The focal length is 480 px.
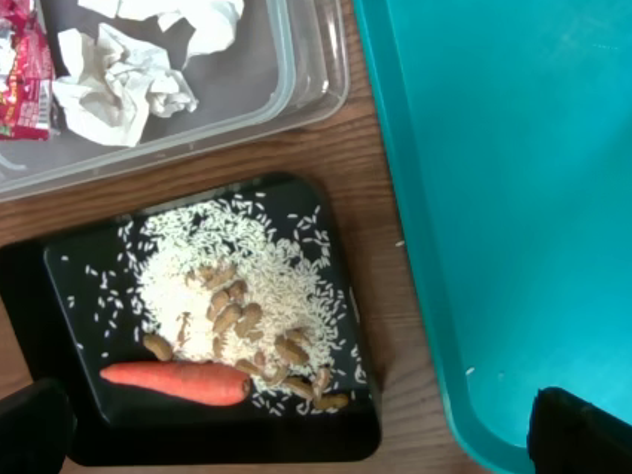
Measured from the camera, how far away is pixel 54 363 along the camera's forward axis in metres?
0.387

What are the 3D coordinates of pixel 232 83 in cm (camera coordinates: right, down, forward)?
(-5.4, -9.8, 30.7)

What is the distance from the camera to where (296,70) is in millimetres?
290

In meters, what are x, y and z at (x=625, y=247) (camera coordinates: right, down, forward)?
(0.166, 0.006, 0.263)

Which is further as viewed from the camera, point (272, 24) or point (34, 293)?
point (34, 293)

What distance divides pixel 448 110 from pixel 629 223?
11.3 cm

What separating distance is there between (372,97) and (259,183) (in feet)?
0.296

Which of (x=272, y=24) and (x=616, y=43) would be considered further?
(x=272, y=24)

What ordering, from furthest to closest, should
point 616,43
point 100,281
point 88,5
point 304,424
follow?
point 100,281 > point 304,424 > point 88,5 > point 616,43

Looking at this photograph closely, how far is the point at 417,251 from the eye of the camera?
0.938 feet

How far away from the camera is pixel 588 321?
0.277 m

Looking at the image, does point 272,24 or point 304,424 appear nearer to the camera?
point 272,24

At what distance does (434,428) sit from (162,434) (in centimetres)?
21.8

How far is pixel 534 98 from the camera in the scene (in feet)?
0.847

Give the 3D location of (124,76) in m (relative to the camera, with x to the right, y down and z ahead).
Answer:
(-0.115, -0.096, 0.284)

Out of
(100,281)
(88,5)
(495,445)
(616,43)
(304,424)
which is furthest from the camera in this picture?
(100,281)

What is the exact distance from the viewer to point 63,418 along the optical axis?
0.093 m

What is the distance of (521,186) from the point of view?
0.887 ft

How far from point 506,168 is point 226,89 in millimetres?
177

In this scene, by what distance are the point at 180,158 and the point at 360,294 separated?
154 millimetres

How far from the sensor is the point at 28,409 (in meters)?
0.080

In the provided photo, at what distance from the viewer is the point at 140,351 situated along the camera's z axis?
0.379 metres

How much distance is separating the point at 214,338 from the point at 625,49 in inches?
11.63
